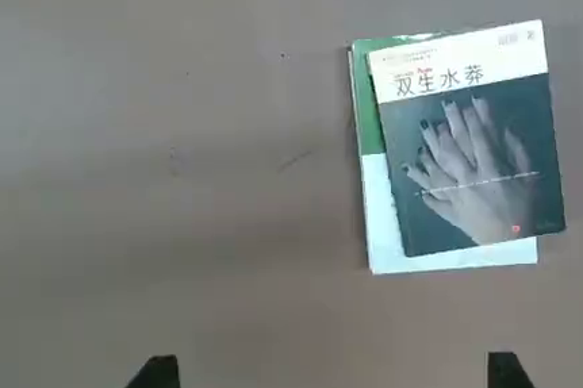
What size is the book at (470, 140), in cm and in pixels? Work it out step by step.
Physical size ≈ 20.8 cm
Edge pixels: (453, 35), (487, 243)
Size in pixels = sqrt((487 - 453)^2 + (243 - 35)^2) = 211 px
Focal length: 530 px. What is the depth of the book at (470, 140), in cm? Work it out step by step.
Depth = focal length * physical size / size in pixels = 530 * 20.8 / 211 = 52.2 cm
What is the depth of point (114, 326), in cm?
60.0
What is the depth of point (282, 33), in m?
0.546
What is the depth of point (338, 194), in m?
0.575
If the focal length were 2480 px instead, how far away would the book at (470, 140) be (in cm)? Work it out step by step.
Depth = focal length * physical size / size in pixels = 2480 * 20.8 / 211 = 244.5 cm
